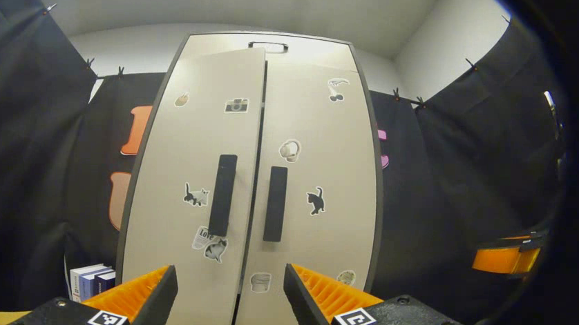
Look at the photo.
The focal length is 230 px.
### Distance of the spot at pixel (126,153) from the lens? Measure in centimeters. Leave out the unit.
84.8

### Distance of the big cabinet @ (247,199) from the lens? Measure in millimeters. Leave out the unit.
402

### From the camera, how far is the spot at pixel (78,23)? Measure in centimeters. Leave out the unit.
100.4

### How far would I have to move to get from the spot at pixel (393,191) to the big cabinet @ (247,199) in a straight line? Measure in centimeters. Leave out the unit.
79.5

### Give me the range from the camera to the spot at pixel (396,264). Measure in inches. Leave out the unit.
32.5

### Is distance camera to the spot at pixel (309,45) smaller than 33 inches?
Yes.

